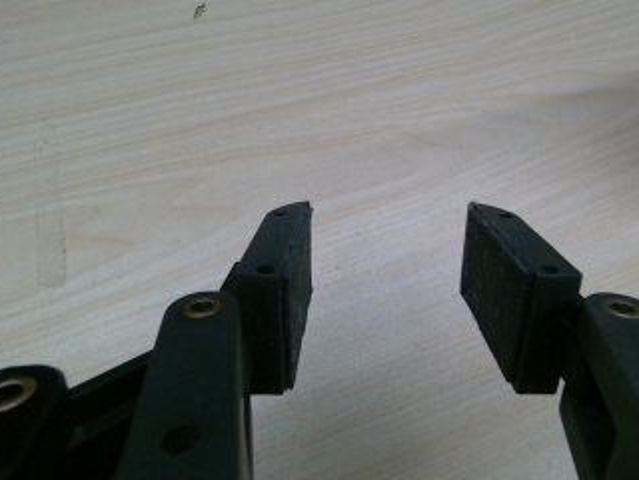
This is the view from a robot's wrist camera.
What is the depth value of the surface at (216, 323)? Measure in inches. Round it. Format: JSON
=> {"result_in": 3}
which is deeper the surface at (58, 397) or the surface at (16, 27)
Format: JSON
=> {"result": "surface at (16, 27)"}
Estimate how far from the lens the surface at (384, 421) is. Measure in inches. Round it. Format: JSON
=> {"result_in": 5}
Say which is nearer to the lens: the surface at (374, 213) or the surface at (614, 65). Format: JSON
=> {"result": "surface at (374, 213)"}
